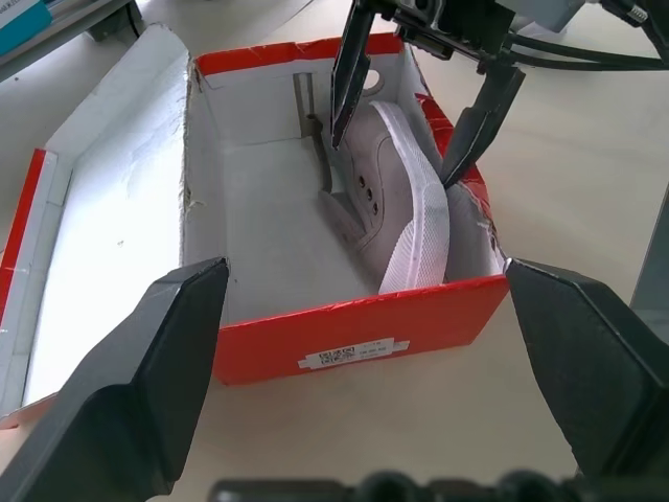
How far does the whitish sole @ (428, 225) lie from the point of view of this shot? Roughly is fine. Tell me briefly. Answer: Maybe 196 mm.
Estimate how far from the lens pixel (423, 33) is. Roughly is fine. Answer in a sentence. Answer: I'd estimate 189 mm.
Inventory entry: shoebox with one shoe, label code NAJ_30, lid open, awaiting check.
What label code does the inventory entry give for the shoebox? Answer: NAJ_30
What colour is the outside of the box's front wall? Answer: Red
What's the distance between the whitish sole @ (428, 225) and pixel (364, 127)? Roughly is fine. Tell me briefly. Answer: Roughly 91 mm.
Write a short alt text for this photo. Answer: A robot gripper reaches toward a pale shoe inside an open red and white shoebox.
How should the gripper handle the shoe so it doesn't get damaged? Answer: Grip it gently and lift it clear of the box walls
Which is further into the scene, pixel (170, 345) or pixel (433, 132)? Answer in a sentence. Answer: The farther one is pixel (433, 132).
